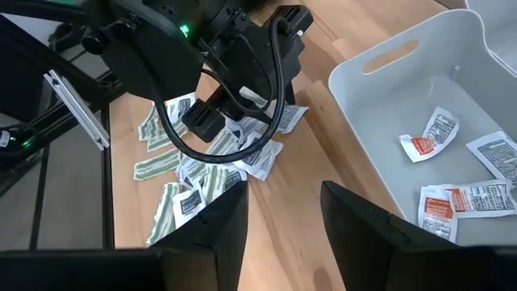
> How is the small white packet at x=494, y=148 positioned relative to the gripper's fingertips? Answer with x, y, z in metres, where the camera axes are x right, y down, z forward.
(0.202, -0.015, 0.129)
